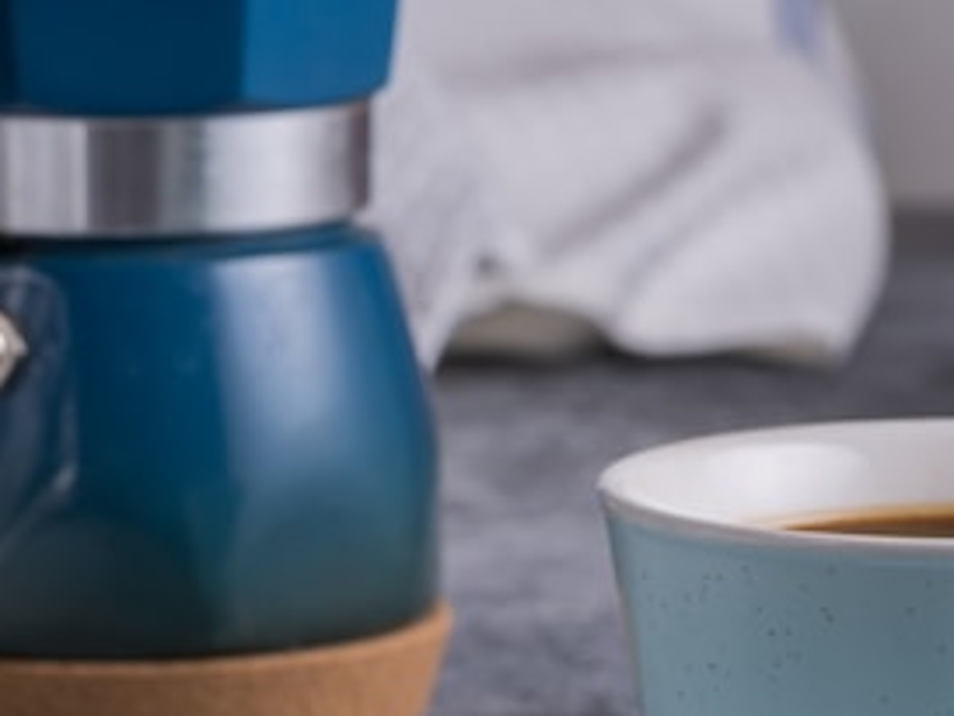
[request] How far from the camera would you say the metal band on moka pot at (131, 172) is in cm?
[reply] 89.6cm.
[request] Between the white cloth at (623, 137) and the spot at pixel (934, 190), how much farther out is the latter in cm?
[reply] 41.5cm.
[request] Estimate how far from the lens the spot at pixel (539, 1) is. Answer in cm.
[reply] 151.3cm.
